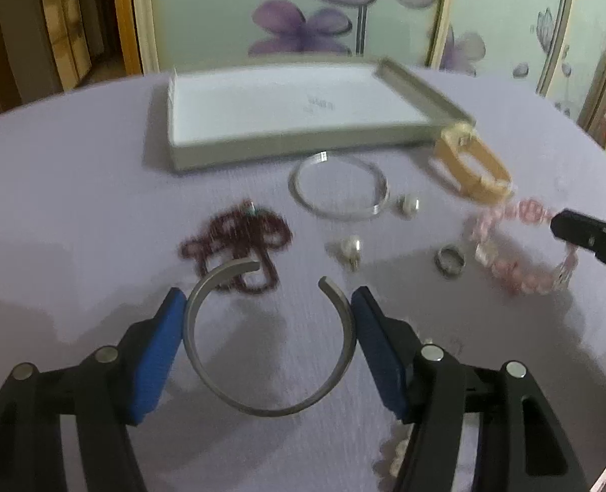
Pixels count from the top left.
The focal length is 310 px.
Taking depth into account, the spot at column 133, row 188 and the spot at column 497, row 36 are 127.5 cm apart.
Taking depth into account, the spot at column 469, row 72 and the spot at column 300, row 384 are 121.9 cm apart.
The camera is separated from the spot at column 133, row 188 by 20.2 cm.
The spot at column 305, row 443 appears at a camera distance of 11.7 cm.
